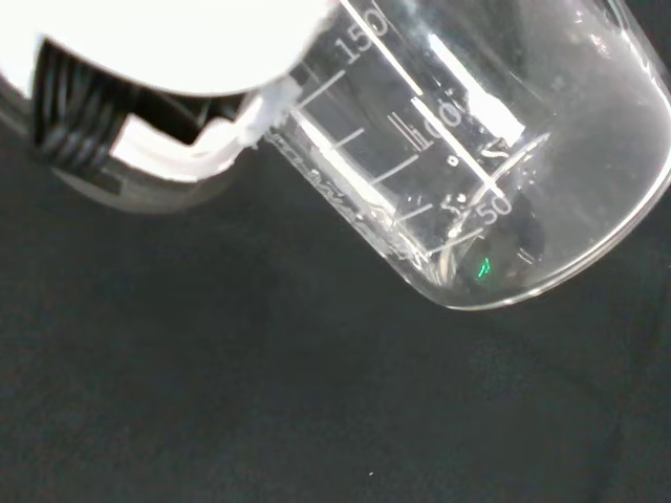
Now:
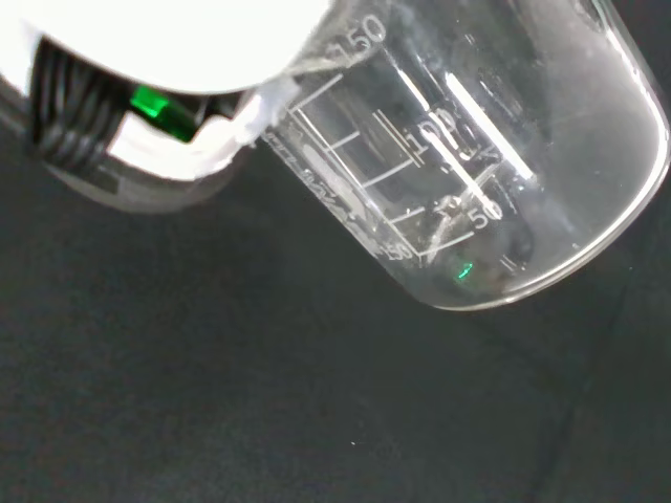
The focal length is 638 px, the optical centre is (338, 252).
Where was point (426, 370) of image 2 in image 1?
[445, 388]
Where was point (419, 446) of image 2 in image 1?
[445, 474]
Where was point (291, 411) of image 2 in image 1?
[299, 440]
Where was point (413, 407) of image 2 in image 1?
[435, 429]
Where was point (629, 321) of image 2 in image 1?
out of view
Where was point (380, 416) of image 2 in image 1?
[398, 441]
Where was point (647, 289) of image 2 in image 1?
out of view
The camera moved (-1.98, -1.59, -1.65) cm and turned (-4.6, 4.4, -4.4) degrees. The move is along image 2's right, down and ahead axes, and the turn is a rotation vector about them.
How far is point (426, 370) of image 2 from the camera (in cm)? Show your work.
In image 1: (445, 388)
Lens distortion: small
With the camera's turn undone = (445, 388) rotated by (4.6, -4.4, 4.4) degrees = (386, 340)
Shift in x = 386 - 426 = -40 px
Pixels from centre = 386 - 338 = 48 px
Depth = (focal length * move right - pixels from centre * move ahead) / shift = (638 * (-1.98) - 48 * (-1.65)) / (-40) = (-1263.24 - (-79.2)) / (-40) = -1184.04 / (-40) = 29.6 cm
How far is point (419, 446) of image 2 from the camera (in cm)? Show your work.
In image 1: (445, 474)
Lens distortion: small
With the camera's turn undone = (445, 474) rotated by (4.6, -4.4, 4.4) degrees = (378, 422)
Shift in x = 378 - 419 = -41 px
Pixels from centre = 378 - 338 = 40 px
Depth = (focal length * move right - pixels from centre * move ahead) / shift = (638 * (-1.98) - 40 * (-1.65)) / (-41) = (-1263.24 - (-66)) / (-41) = -1197.24 / (-41) = 29.2 cm
